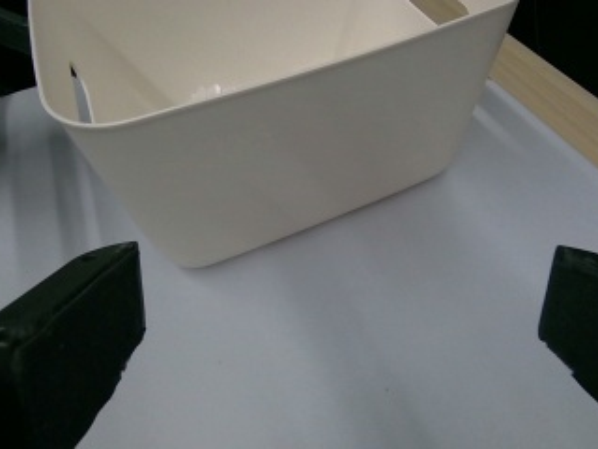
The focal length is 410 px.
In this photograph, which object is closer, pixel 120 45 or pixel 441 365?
pixel 441 365

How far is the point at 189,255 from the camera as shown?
269mm

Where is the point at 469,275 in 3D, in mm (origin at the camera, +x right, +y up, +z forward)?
(119, -36, 283)

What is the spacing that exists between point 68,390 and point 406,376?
0.22 m

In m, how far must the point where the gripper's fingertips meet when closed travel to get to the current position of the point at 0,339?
0.08

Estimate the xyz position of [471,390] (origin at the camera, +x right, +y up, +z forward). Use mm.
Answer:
(103, -98, 240)

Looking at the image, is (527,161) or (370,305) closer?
(370,305)

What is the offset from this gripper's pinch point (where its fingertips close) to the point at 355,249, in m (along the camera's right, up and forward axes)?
(0.033, -0.012, 0.187)

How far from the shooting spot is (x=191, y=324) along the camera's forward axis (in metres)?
0.27

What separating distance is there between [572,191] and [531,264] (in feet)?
0.27

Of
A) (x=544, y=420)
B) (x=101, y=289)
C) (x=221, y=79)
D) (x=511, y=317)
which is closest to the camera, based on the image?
(x=101, y=289)

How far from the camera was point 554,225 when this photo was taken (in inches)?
11.94

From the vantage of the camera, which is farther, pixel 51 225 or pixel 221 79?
pixel 221 79

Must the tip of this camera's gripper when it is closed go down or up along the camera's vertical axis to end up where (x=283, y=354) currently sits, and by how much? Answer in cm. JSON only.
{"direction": "down", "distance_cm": 7.6}

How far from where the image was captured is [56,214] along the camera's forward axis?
0.33m

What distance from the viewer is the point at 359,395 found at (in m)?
0.24

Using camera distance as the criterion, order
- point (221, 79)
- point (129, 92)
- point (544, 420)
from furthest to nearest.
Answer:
point (221, 79) > point (129, 92) > point (544, 420)

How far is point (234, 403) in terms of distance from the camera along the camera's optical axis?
0.24 m

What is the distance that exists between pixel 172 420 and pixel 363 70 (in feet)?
0.73

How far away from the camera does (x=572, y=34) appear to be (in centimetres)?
125.6

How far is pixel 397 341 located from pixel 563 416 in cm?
9.9

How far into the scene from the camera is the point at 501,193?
1.055 ft

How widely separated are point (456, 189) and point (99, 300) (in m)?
0.31

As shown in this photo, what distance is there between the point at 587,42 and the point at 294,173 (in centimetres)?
145.6

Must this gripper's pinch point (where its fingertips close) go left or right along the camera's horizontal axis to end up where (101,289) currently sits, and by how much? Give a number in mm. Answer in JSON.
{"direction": "left", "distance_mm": 43}

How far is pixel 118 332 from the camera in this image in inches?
2.94

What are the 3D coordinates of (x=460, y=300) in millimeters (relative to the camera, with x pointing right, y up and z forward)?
(109, -51, 273)
